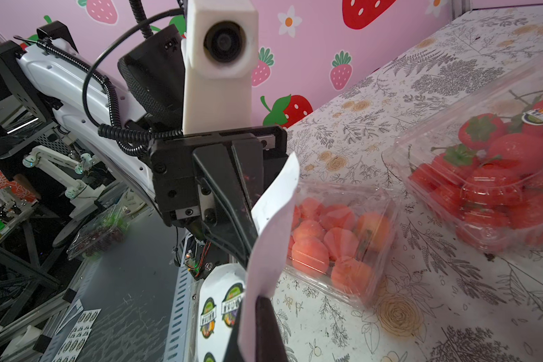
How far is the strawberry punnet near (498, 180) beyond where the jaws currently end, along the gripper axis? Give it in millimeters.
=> 126
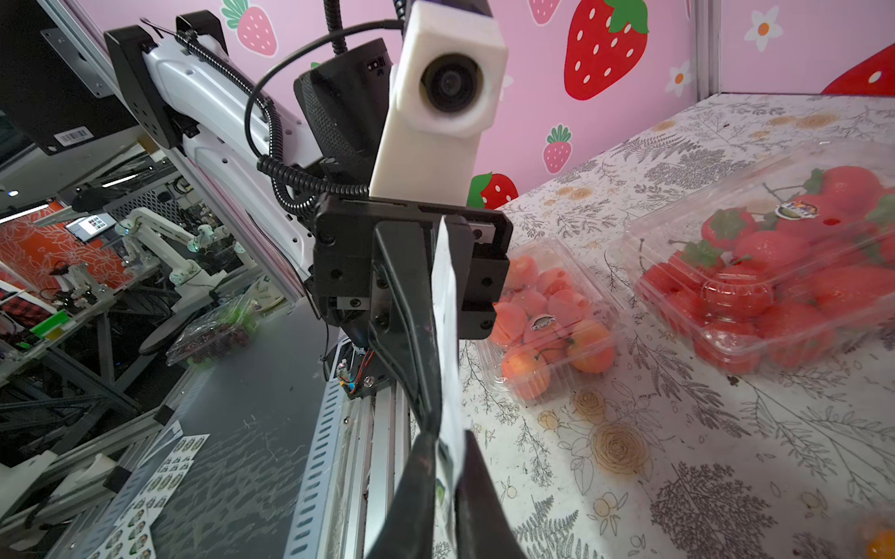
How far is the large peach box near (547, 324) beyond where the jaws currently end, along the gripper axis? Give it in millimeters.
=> 189
